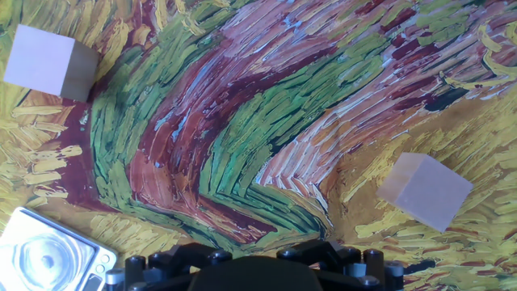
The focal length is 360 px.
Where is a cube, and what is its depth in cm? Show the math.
Location: (52, 61)
Endpoints: (45, 92), (60, 35)
Span in pixels = √((60 − 45)² + (92 − 35)²) = 59 px
True span ≈ 5.8 cm
Depth = focal length × true span / span in pixels = 360 × 5.8 / 59 = 35.4 cm
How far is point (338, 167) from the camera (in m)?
0.42
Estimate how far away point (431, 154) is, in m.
0.43
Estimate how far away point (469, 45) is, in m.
0.43
